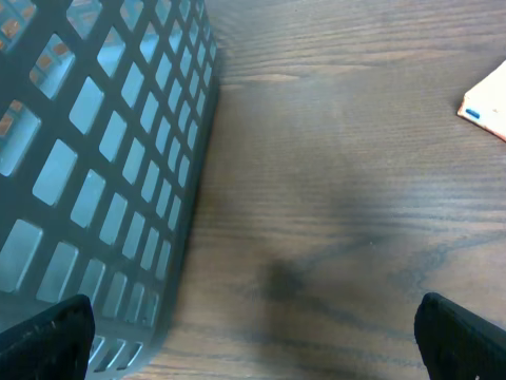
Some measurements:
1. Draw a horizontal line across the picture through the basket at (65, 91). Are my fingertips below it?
Yes.
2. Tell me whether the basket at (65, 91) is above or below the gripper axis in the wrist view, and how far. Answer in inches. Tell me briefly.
1.9 inches up relative to the gripper axis.
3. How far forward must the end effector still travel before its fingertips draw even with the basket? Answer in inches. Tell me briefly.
2.7 inches along the approach axis.
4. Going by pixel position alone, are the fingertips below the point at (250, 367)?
No.
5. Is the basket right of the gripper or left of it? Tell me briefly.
Hmm, left.
